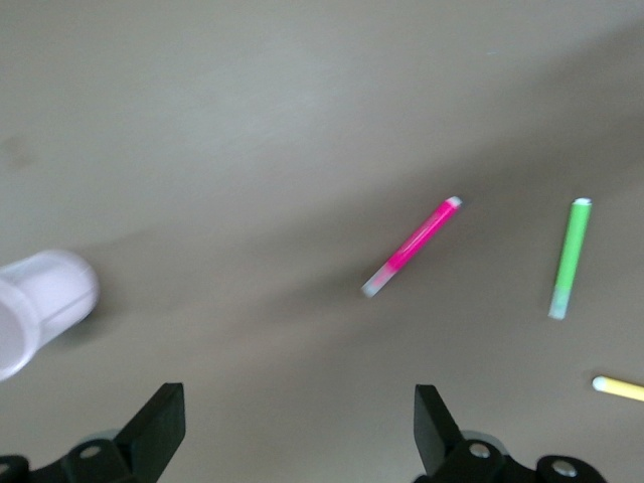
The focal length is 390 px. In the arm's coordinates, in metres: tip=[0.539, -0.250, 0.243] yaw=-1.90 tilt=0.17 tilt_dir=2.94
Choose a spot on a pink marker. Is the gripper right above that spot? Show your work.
Pink marker: at (413, 247)
Spot straight below the gripper: (309, 245)
Gap right in the picture ≈ 0.106 m
Gap up in the picture ≈ -0.002 m
Picture right, in the arm's axes = (cos(yaw), sin(yaw)) = (cos(-1.90), sin(-1.90)) = (-0.323, -0.946)
Picture up, in the arm's axes = (-sin(yaw), cos(yaw)) = (0.946, -0.323)
Move = gap right * picture right + gap up * picture up = 0.106 * (-0.323, -0.946) + (-0.002) * (0.946, -0.323) = (-0.036, -0.100) m
New position = tip + move = (0.539, -0.250) + (-0.036, -0.100) = (0.503, -0.350) m
Distance to move = sqrt((-0.036)^2 + (-0.100)^2) = 0.106 m
Lined up (within 0.02 m)? 0.106 >= 0.02, so no
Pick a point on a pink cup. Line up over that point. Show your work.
Pink cup: at (40, 307)
Spot straight below the gripper: (309, 245)
Gap right in the picture ≈ -0.233 m
Gap up in the picture ≈ -0.031 m
Picture right, in the arm's axes = (cos(yaw), sin(yaw)) = (cos(-1.90), sin(-1.90)) = (-0.323, -0.946)
Picture up, in the arm's axes = (-sin(yaw), cos(yaw)) = (0.946, -0.323)
Move = gap right * picture right + gap up * picture up = -0.233 * (-0.323, -0.946) + (-0.031) * (0.946, -0.323) = (0.046, 0.230) m
New position = tip + move = (0.539, -0.250) + (0.046, 0.230) = (0.585, -0.020) m
Distance to move = sqrt(0.046^2 + 0.230^2) = 0.235 m
Lined up before moving (within 0.02 m)? 0.235 >= 0.02, so no
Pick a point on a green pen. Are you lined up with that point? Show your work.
Green pen: at (571, 258)
Spot straight below the gripper: (309, 245)
Gap right in the picture ≈ 0.273 m
Gap up in the picture ≈ -0.017 m
Picture right, in the arm's axes = (cos(yaw), sin(yaw)) = (cos(-1.90), sin(-1.90)) = (-0.323, -0.946)
Picture up, in the arm's axes = (-sin(yaw), cos(yaw)) = (0.946, -0.323)
Move = gap right * picture right + gap up * picture up = 0.273 * (-0.323, -0.946) + (-0.017) * (0.946, -0.323) = (-0.104, -0.253) m
New position = tip + move = (0.539, -0.250) + (-0.104, -0.253) = (0.435, -0.503) m
Distance to move = sqrt((-0.104)^2 + (-0.253)^2) = 0.274 m
Lined up (within 0.02 m)? 0.274 >= 0.02, so no
